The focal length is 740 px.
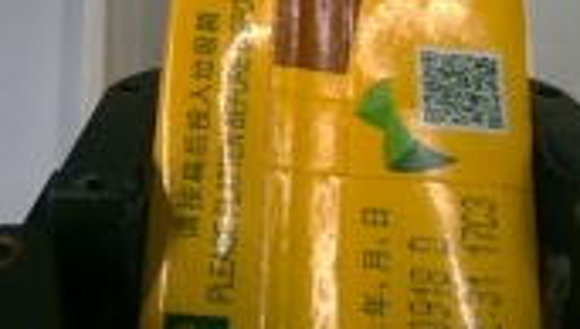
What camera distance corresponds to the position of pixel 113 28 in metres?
0.159

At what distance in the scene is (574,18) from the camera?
0.627 ft

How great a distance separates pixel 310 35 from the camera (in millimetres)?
86

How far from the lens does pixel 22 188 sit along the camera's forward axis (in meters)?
0.184

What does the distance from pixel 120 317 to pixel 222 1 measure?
3.7 centimetres

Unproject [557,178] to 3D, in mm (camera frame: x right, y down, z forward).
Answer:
(28, 1, 79)

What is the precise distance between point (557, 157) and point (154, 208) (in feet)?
0.144

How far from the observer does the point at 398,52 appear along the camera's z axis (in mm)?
86

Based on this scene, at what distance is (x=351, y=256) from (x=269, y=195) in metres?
0.011

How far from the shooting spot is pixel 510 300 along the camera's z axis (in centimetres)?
8.0

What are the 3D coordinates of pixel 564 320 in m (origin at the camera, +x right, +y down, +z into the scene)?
(0.028, 0.016, 0.079)

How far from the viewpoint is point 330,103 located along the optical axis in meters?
0.084

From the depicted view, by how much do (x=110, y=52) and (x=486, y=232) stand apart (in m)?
0.101

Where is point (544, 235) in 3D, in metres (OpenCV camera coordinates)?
(0.028, 0.007, 0.083)

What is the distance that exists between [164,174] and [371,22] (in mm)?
30

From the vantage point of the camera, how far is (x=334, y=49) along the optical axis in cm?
8.6

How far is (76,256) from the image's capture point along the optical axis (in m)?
0.074

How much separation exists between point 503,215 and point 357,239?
16 mm
